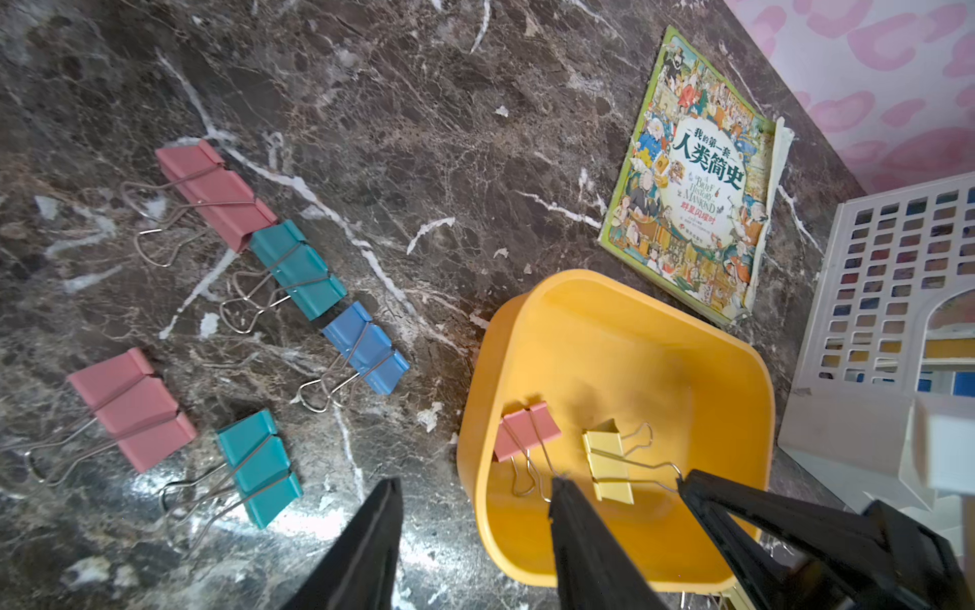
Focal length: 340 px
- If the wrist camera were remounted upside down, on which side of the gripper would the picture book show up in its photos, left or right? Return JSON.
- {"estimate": "left"}
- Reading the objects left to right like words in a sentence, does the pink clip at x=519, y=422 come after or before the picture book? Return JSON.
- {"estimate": "before"}
